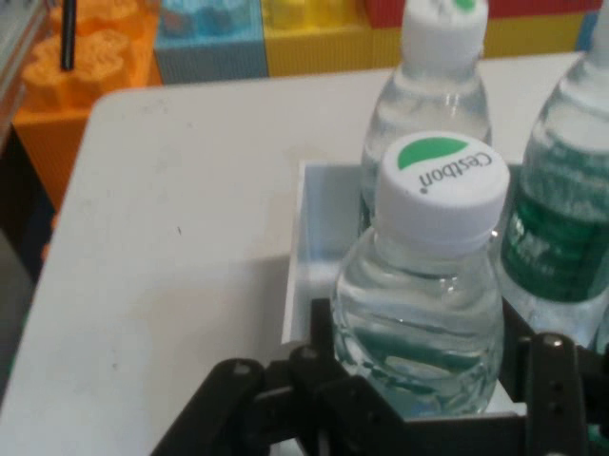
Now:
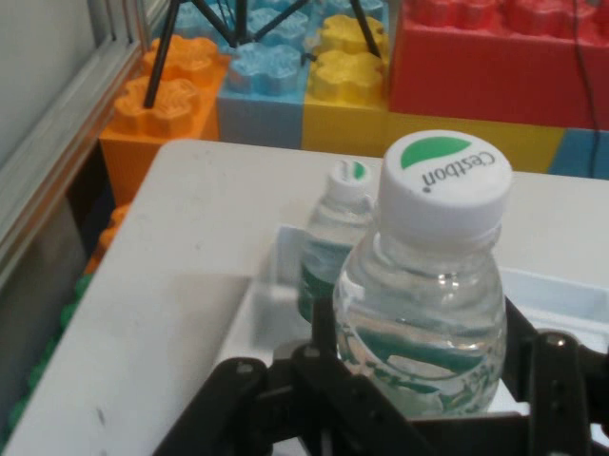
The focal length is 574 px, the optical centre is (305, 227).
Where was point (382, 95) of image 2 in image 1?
[357, 9]
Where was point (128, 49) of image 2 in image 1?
[28, 10]
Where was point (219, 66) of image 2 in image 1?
[148, 13]
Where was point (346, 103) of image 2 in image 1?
[317, 27]
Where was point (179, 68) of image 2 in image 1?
[97, 20]
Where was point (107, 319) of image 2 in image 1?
[62, 365]
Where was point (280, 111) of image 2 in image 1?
[237, 53]
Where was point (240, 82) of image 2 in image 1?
[179, 25]
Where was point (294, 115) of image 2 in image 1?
[255, 55]
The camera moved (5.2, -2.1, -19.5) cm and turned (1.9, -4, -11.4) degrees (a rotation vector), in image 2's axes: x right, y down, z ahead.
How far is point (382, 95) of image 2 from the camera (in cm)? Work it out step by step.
Same point in image 1: (357, 9)
Lens distortion: small
With the camera's turn undone = (357, 9) rotated by (-1.9, 4, 11.4) degrees = (437, 47)
Parallax in x = 437 - 382 = 55 px
Pixels from centre = 437 - 305 = 132 px
Depth = (focal length * move right - pixels from centre * move ahead) / parallax = (574 * 5.2 - 132 * (-19.5)) / 55 = (2984.8 - (-2574)) / 55 = 5558.8 / 55 = 101.1 cm
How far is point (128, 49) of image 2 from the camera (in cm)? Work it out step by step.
Same point in image 1: (28, 10)
Lens distortion: small
With the camera's turn undone = (28, 10) rotated by (-1.9, 4, 11.4) degrees = (123, -7)
Parallax in y = -7 - 49 = -56 px
Pixels from centre = -7 - 227 = -234 px
Depth = (focal length * move down - pixels from centre * move ahead) / parallax = (574 * (-2.1) - (-234) * (-19.5)) / (-56) = (-1205.4 - 4563) / (-56) = -5768.4 / (-56) = 103.0 cm
